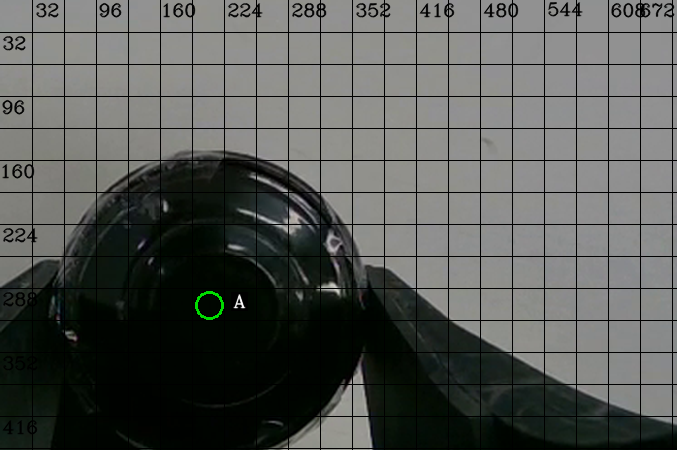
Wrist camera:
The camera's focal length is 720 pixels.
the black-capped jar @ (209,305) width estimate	0.057 m.
